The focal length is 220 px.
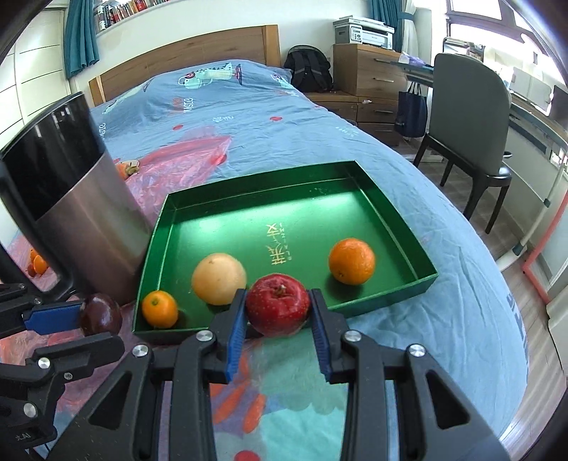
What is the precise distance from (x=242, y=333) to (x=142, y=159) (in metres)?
0.56

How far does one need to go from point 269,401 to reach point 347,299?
0.12m

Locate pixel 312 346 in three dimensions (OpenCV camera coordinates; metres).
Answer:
(0.030, 0.091, 0.166)

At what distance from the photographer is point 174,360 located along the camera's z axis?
0.07m

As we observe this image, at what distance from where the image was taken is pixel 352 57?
1063 mm

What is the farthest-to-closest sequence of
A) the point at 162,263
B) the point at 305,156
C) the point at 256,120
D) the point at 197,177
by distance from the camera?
the point at 256,120 → the point at 305,156 → the point at 197,177 → the point at 162,263

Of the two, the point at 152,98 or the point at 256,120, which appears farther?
the point at 152,98

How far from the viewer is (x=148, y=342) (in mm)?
166

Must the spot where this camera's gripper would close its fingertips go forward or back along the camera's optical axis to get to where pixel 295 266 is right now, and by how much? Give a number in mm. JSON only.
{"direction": "forward", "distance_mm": 98}

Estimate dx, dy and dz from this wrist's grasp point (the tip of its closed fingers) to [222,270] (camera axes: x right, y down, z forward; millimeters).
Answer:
(-50, -7, 59)

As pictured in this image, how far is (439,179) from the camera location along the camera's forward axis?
47.66 inches

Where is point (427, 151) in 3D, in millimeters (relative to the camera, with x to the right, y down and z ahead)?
(1215, -694, 1353)

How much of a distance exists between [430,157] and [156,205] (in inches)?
75.22

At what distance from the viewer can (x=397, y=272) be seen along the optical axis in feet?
0.68

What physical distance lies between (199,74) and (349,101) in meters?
1.00

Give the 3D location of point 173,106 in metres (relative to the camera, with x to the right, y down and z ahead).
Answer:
(-0.511, -0.649, 0.850)

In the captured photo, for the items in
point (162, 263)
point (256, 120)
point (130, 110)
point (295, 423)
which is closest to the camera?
point (295, 423)

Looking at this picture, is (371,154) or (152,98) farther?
(152,98)

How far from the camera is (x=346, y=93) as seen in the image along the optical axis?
1303 mm

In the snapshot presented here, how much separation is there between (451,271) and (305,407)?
20.6 cm

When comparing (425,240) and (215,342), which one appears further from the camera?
(425,240)

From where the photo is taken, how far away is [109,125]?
0.80 m

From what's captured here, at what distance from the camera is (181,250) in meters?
0.26

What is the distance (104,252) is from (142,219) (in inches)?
2.89

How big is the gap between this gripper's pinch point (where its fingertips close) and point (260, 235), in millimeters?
141

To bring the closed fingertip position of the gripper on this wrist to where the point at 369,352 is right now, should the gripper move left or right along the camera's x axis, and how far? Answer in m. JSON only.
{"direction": "right", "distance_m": 0.032}

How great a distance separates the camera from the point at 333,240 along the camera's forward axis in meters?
0.25
